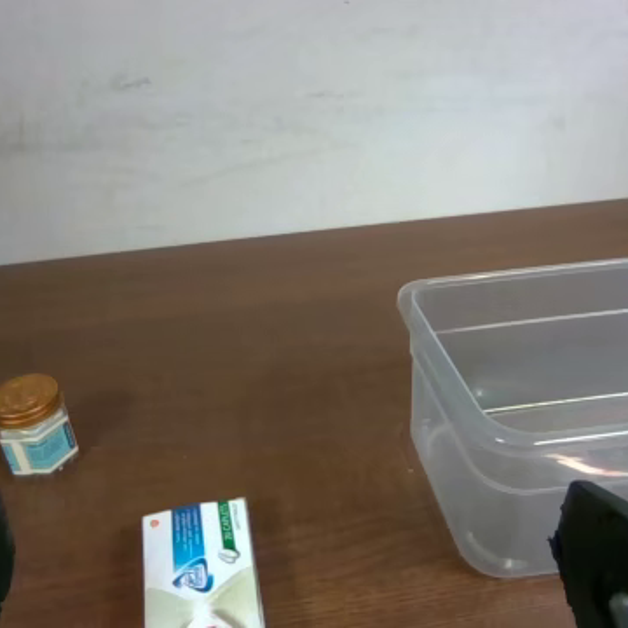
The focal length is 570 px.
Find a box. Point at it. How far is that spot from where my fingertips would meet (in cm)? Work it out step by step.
Where the fingertips would meet: pixel (285, 516), depth: about 9.5 cm
Box: pixel (201, 567), depth: about 24.9 cm
Forward = object depth - fingertip depth = 24.9 - 9.5 = 15.4 cm
Right of the fingertips: about -3.9 cm
Down from the fingertips: about 7.8 cm
Straight-line distance = sqrt(forward^2 + right^2 + down^2) = sqrt(15.4^2 + (-3.9)^2 + 7.8^2) = 17.7 cm
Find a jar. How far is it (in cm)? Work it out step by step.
Position in the image: (30, 419)
Edge pixels: (17, 377), (46, 474)
Apparent span = sqrt((46 - 17)^2 + (474 - 377)^2) = 101 px
True span: about 6.0 cm
Depth = focal length * true span / apparent span = 570 * 6.0 / 101 = 33.9 cm
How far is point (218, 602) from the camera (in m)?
0.237
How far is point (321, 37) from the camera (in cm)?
55.3
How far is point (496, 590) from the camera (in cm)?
25.9
